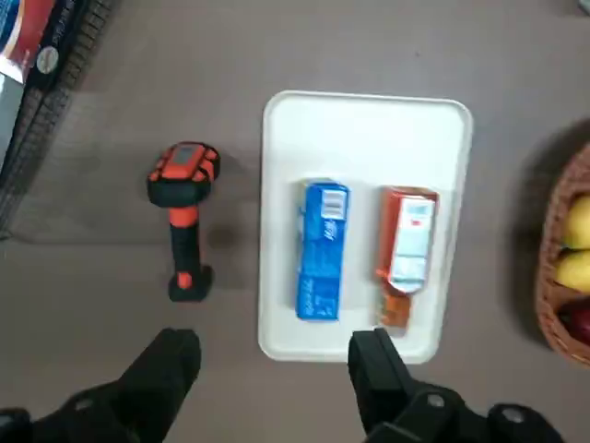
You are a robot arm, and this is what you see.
hey which is further back, the wicker fruit basket or the orange-and-black barcode scanner
The farther one is the wicker fruit basket.

Need the blue Oreo cookies's length. Report lengths in centimeters. A rough figure will do.
That's around 18 cm.

depth from camera for the Oriental Leaf beverage
Report lengths in centimeters. A rough figure will do.
Depth: 44 cm.

I need the width of one of the blue Oreo cookies. Report lengths in centimeters. A rough figure will do.
About 5 cm.

